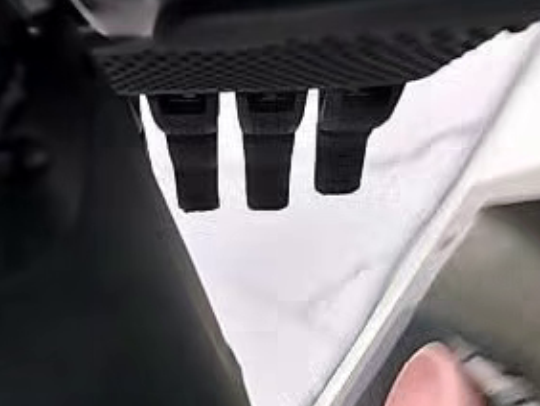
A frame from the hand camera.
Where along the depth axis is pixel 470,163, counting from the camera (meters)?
Approximately 0.545 meters.
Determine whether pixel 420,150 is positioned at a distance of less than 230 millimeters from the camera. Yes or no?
No.
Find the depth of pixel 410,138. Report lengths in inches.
Approximately 22.1 inches.
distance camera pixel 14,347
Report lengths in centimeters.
Approximately 5.1 centimeters.
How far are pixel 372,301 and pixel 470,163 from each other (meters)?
Approximately 0.155 meters.
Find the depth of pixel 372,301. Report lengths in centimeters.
Approximately 56.4 centimeters.
